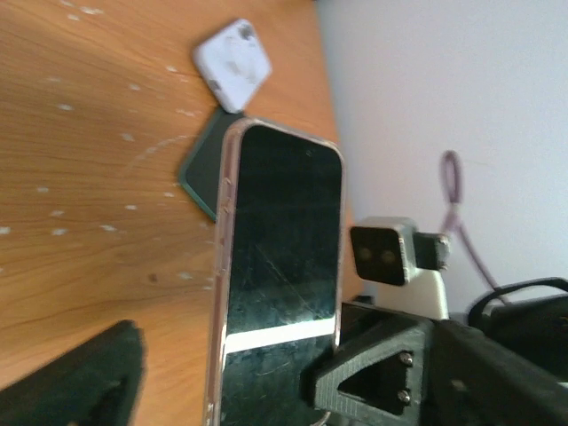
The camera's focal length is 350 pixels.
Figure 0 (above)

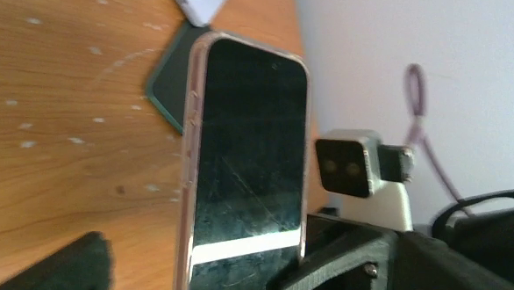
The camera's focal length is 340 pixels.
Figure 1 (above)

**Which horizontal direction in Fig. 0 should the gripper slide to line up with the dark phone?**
left

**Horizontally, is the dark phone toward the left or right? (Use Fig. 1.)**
left

